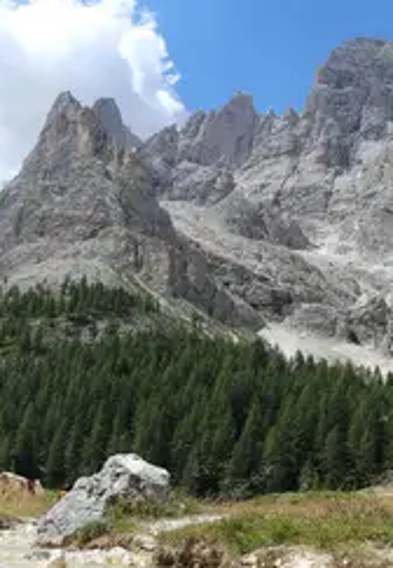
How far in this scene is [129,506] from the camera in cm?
3870

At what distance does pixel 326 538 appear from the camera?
25791 mm

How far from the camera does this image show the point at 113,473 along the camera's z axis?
4173 cm

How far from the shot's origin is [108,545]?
32.7 m

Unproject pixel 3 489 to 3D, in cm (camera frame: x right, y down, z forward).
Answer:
(-1323, 1443, 6373)

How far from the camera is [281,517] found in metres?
30.6

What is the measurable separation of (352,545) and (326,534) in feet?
5.56

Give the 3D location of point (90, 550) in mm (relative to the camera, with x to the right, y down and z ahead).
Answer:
(-3680, 9372, 31729)

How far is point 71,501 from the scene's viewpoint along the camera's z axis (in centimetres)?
3845

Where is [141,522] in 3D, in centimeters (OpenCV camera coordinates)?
(-216, 956, 3604)

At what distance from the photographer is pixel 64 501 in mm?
38695

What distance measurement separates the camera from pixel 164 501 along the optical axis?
41.8m

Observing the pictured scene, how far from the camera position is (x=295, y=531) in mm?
26885
